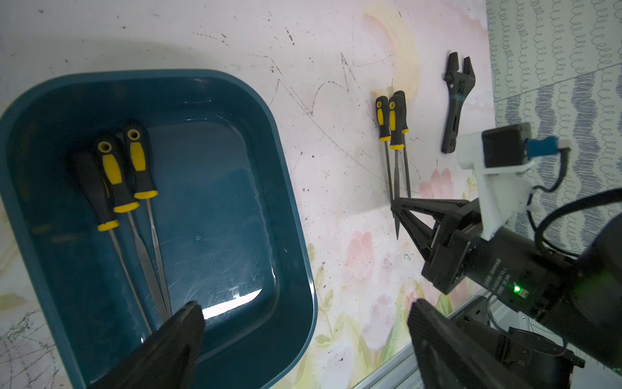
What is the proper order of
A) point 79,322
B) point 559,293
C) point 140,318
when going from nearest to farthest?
point 79,322, point 559,293, point 140,318

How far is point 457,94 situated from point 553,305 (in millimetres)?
381

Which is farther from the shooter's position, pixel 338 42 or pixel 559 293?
pixel 338 42

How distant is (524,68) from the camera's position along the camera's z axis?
0.53 metres

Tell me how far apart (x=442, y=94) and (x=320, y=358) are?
47.0 cm

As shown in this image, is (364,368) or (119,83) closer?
(119,83)

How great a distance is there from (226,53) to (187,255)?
0.661ft

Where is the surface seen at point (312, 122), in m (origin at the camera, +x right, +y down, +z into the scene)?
(0.007, -0.081, 0.284)

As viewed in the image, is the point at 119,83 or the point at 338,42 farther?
the point at 338,42

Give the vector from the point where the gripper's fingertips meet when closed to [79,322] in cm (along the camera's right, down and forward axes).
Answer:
(-14.9, 3.1, 4.8)

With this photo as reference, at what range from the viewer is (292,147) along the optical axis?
0.27 m

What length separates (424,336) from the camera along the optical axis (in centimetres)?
8.7

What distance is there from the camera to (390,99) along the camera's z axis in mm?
340

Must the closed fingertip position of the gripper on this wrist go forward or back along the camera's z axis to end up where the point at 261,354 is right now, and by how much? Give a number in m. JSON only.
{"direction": "forward", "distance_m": 0.112}

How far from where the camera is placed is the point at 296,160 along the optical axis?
27.3cm

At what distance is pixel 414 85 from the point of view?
0.38 metres

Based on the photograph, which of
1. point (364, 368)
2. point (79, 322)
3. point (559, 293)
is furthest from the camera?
point (364, 368)

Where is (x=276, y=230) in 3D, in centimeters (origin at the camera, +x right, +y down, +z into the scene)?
(-3.3, 4.2, 23.7)

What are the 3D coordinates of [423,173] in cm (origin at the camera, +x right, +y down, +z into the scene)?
(21.1, -2.7, 39.2)

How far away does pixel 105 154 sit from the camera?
17.5 cm

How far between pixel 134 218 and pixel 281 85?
20.0 cm

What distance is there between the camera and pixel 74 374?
13.0 cm

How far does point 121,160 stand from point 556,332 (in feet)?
1.21

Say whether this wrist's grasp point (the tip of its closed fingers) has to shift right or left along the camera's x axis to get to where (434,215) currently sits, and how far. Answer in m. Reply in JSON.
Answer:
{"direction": "right", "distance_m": 0.139}

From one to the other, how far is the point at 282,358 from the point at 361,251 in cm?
17.0

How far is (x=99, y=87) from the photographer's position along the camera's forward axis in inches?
5.54

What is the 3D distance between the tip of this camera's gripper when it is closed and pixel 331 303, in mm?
223
